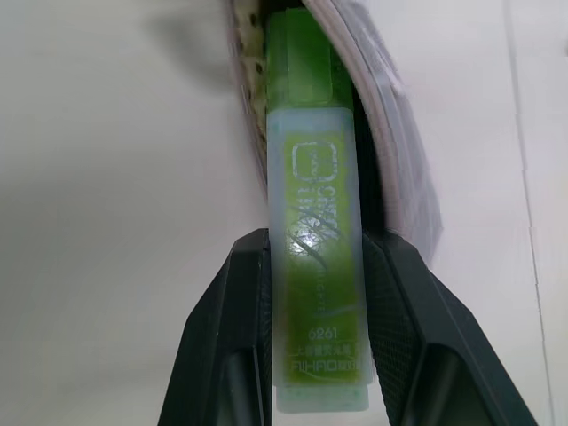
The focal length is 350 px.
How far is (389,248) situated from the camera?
7.6 centimetres

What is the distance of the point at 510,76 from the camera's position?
264 mm

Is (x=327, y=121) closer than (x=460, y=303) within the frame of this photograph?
No

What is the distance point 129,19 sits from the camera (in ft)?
0.453

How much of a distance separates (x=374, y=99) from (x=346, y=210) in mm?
28

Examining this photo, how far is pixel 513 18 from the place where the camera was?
0.266 meters

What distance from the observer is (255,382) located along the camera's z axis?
0.202 feet

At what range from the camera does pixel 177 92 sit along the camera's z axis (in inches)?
5.74

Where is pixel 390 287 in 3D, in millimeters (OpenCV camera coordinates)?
(22, 15, 68)

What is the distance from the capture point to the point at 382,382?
7.6cm

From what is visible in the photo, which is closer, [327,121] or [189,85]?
[327,121]

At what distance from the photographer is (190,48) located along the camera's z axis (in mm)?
147

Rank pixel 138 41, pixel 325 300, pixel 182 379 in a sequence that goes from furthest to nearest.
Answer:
pixel 138 41 → pixel 325 300 → pixel 182 379

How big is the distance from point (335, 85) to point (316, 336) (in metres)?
0.063

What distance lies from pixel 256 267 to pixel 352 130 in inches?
1.70

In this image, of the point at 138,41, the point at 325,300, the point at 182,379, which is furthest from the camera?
the point at 138,41

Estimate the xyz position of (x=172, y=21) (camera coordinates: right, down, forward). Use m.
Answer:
(-0.045, -0.080, 0.144)

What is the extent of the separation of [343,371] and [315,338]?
0.010 m

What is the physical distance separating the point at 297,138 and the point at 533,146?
0.275 meters

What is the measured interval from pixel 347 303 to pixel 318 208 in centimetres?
2.4

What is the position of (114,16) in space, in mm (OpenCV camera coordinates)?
(-65, -77, 136)

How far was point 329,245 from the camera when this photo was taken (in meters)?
0.083

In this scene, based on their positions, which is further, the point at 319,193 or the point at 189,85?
the point at 189,85
